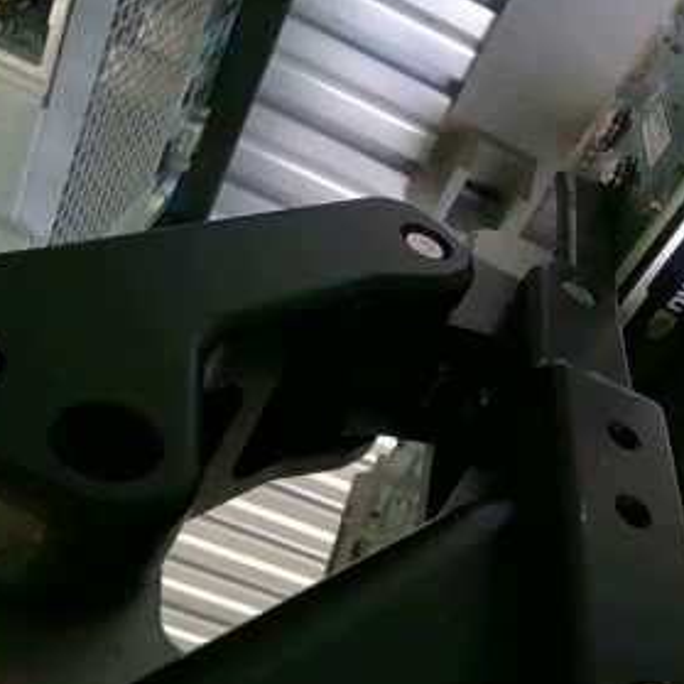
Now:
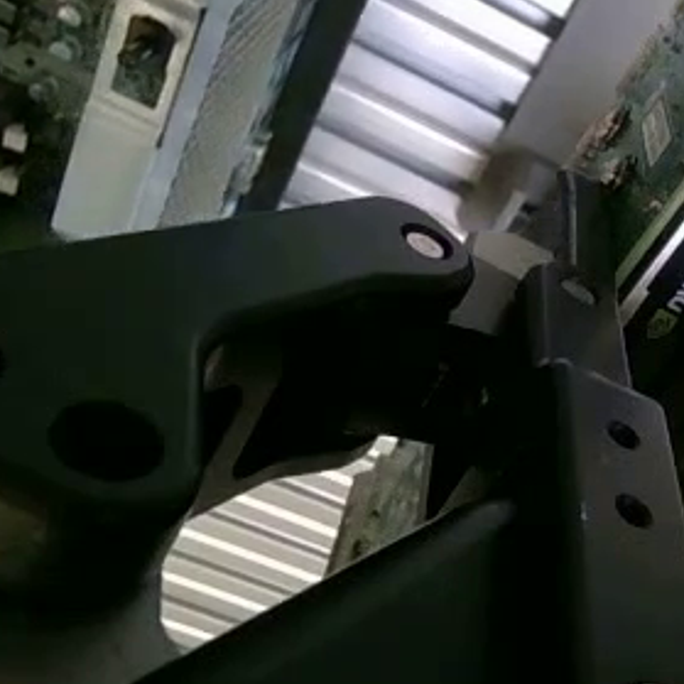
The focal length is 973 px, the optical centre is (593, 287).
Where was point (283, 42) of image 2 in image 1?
[214, 12]
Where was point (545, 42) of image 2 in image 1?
[489, 17]
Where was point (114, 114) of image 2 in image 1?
out of view
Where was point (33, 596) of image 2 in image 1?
on the gripper
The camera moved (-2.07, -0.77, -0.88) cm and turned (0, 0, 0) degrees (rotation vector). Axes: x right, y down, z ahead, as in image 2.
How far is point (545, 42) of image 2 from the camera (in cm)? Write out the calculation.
Same point in image 1: (489, 17)
Lens distortion: small
Without the rotation = (489, 17) rotated by (0, 0, 0) degrees = (489, 17)
Disparity in x = 489 - 545 = -56 px
Pixels from centre = 489 - 593 = -104 px
Depth = (focal length * move right - pixels from centre * move ahead) / disparity = (973 * (-2.07) - (-104) * (-0.88)) / (-56) = (-2014.11 - 91.52) / (-56) = -2105.63 / (-56) = 37.6 cm
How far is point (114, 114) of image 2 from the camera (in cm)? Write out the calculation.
Same point in image 1: out of view, so can't triangulate
Estimated depth ~ 20.9 cm
